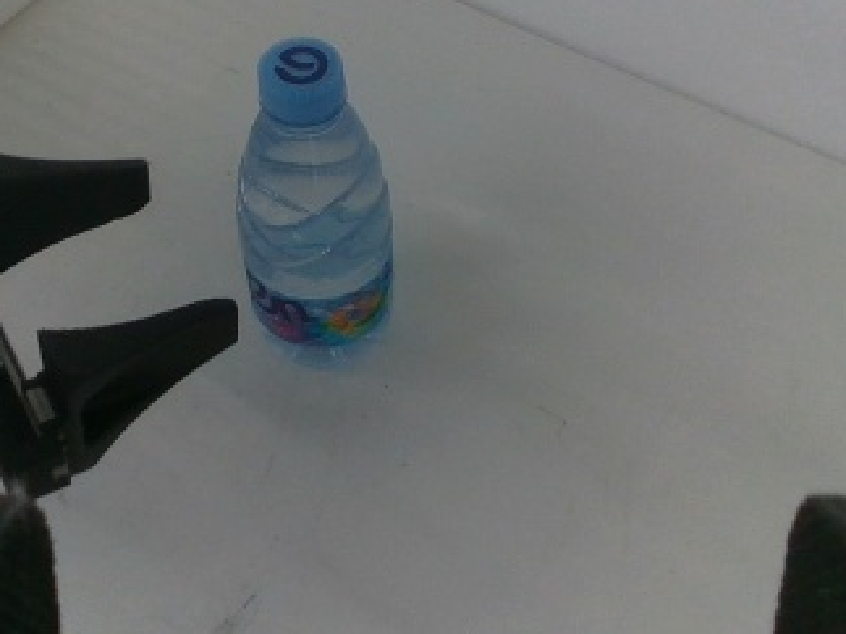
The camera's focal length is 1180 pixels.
**which way to nudge the arm for the blue label at (305, 320), left or right**
Left.

**In which direction and by how much should the end effector translate sideways to align with the bottle?**
Left: 0.8 in.

**Would moving the gripper 9 in in its pointing direction leave it still before the bottle? Yes or no?**
Yes.

